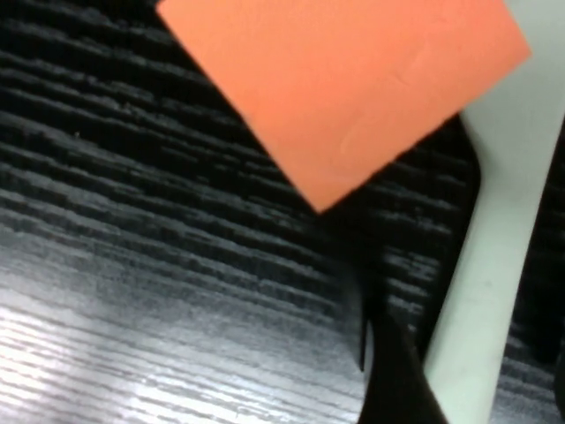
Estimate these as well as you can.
<question>is the point at (455, 164) further away than 6.8 cm from cam</question>
<answer>yes</answer>
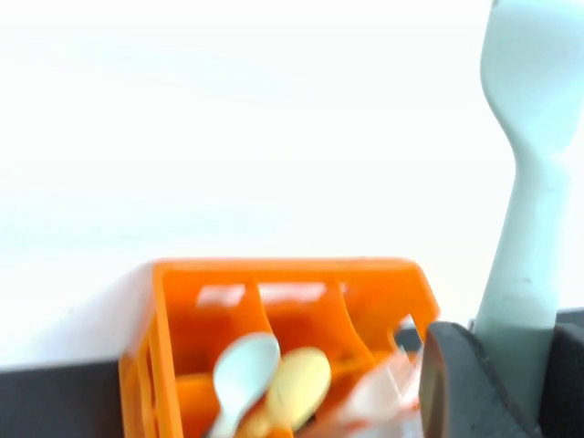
<question>is the point at (242, 235) further away than 20 cm from cam</question>
<answer>yes</answer>
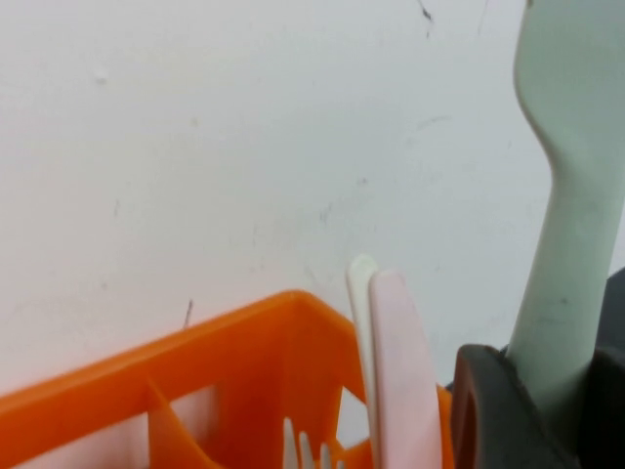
<question>is the point at (158, 407) further away than 40 cm from cam</question>
<answer>no</answer>
